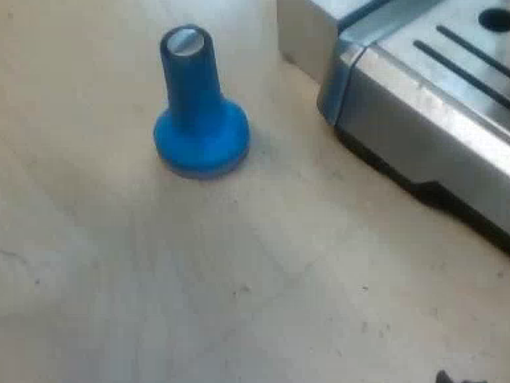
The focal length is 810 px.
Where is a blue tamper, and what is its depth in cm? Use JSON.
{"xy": [199, 109], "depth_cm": 39.8}
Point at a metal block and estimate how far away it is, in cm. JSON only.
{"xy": [347, 7], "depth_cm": 42.0}
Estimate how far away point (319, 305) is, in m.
0.376
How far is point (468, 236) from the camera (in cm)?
39.2
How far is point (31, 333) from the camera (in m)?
0.379
